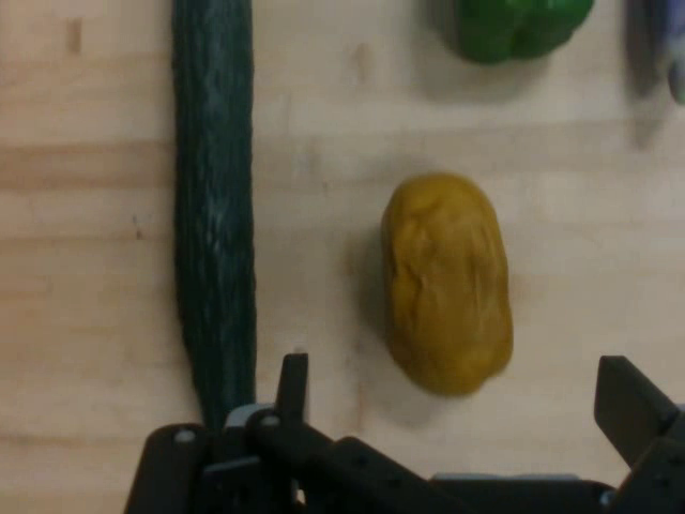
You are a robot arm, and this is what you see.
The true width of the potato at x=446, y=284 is 0.05m.
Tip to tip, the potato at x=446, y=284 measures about 0.09m.
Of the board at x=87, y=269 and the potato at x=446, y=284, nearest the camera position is the potato.
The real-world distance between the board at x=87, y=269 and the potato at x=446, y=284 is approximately 0.18m.
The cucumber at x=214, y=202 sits 0.28m from the camera.
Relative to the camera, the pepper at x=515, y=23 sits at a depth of 0.28m.
